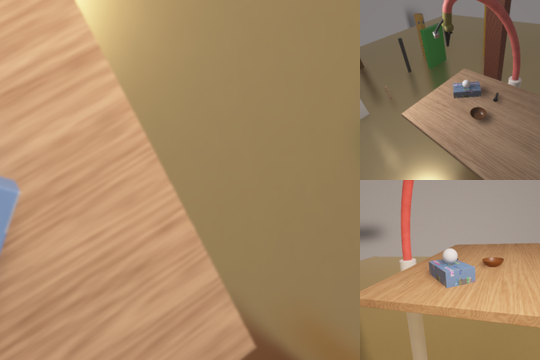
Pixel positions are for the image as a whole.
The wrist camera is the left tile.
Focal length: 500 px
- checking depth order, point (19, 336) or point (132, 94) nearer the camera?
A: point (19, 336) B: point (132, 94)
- A
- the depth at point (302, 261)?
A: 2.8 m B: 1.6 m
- B
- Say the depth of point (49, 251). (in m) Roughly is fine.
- 0.4 m
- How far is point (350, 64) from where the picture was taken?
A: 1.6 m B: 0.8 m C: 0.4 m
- A
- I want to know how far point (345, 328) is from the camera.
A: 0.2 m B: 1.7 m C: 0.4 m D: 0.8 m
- B
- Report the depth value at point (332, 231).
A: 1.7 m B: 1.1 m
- A
